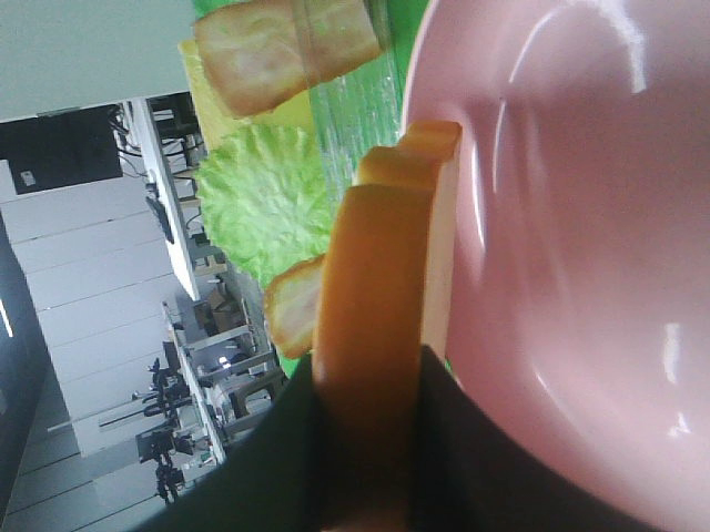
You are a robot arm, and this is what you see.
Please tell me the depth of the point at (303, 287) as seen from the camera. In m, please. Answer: 0.253 meters
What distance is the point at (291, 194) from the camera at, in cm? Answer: 35.1 centimeters
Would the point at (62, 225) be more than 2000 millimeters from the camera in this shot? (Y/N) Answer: Y
